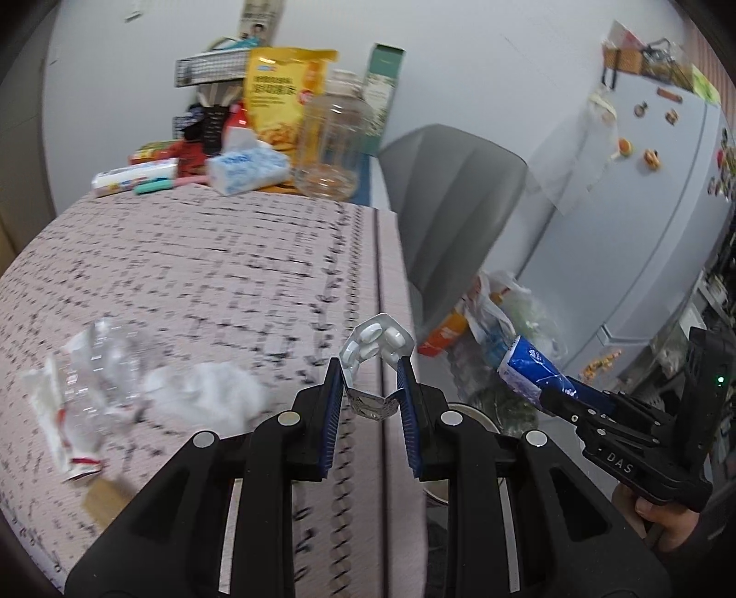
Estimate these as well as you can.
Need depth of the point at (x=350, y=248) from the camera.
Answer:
About 36.6 centimeters.
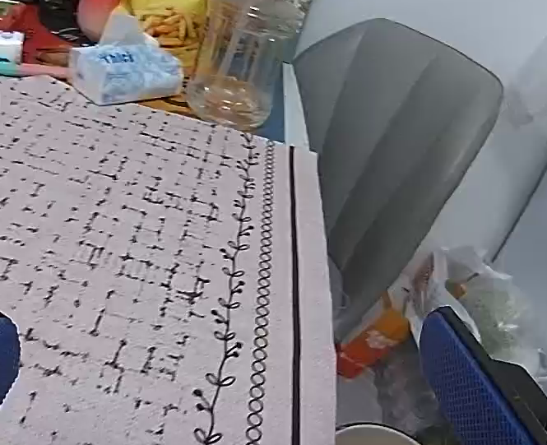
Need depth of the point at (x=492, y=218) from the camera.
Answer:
About 130.6 centimeters.
